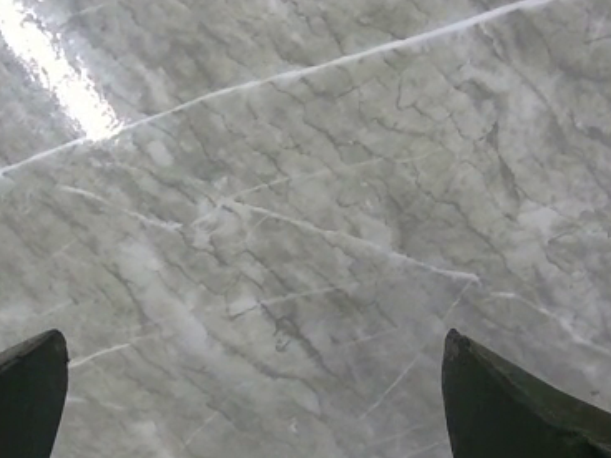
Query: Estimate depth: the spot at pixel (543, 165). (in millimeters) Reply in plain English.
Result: The depth of the spot at pixel (543, 165) is 223 millimeters.
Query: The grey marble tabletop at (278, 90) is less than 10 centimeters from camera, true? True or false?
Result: False
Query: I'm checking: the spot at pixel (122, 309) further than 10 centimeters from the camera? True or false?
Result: True
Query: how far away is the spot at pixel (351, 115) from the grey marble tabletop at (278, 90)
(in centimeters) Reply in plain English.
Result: The Euclidean distance from the grey marble tabletop at (278, 90) to the spot at pixel (351, 115) measures 2.6 centimeters.
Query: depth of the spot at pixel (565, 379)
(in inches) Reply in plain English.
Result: The estimated depth of the spot at pixel (565, 379) from the camera is 9.3 inches.
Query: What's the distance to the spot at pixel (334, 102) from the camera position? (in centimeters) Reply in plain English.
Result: The camera is separated from the spot at pixel (334, 102) by 22.1 centimeters.
